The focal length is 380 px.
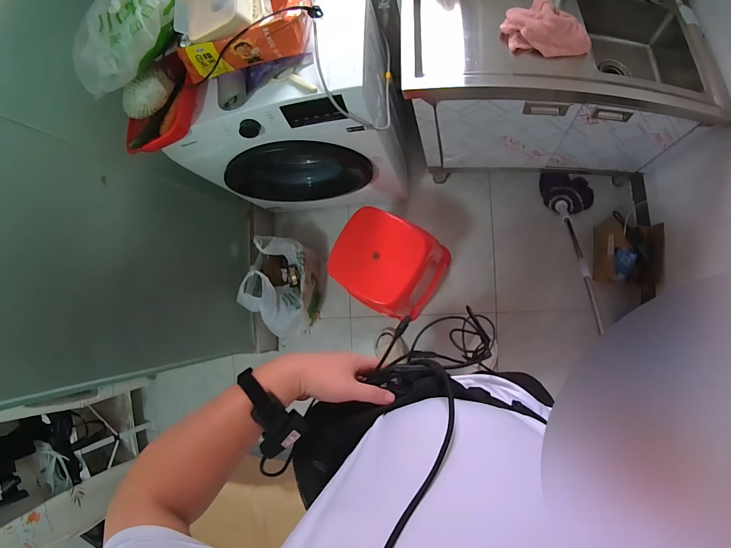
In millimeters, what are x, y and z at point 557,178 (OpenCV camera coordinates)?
(707, -378, 1283)

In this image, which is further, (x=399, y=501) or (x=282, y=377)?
(x=282, y=377)

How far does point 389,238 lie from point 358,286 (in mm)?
169

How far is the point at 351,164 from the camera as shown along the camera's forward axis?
3.614 ft

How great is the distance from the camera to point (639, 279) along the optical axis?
1.118 metres

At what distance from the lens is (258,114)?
798mm

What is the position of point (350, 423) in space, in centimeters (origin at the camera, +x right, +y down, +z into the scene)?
(-2.2, 17.8, 43.5)

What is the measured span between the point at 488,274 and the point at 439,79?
0.734 metres

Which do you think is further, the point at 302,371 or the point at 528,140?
the point at 528,140

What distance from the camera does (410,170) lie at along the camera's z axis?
1.432 metres

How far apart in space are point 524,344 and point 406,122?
3.016 feet

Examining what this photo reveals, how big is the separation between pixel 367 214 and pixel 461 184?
0.494m

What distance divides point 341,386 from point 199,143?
2.524ft

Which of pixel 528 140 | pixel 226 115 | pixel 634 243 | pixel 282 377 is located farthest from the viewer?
pixel 634 243

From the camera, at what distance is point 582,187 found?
4.177 feet

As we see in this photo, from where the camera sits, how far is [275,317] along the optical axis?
1335mm

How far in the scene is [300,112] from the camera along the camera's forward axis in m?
0.808

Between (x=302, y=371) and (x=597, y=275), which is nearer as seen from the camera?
(x=302, y=371)

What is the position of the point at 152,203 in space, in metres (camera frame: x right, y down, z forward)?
(-0.611, -0.210, 0.956)

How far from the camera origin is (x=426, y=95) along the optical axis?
0.797 meters

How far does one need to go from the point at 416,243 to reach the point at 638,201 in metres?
0.914

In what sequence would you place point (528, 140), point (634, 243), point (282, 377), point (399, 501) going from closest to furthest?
point (399, 501), point (282, 377), point (528, 140), point (634, 243)

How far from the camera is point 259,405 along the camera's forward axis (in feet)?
1.253
